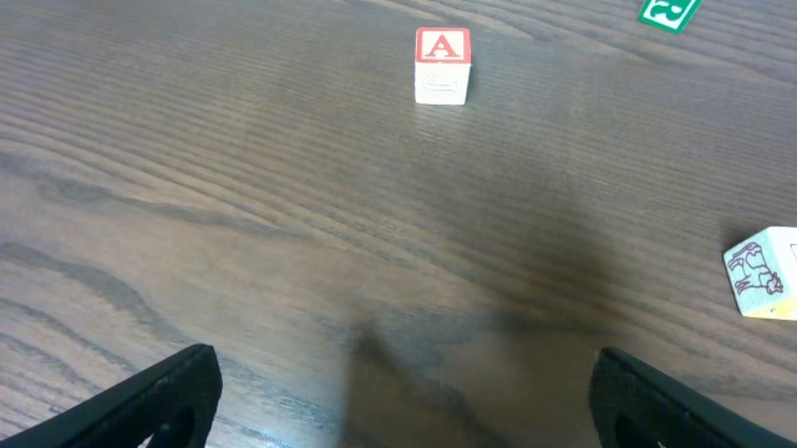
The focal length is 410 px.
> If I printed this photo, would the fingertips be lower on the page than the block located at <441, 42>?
Yes.
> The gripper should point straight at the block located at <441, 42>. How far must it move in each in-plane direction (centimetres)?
Right: 2.3 centimetres; up: 6.4 centimetres.
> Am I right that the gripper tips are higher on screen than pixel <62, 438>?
Yes.
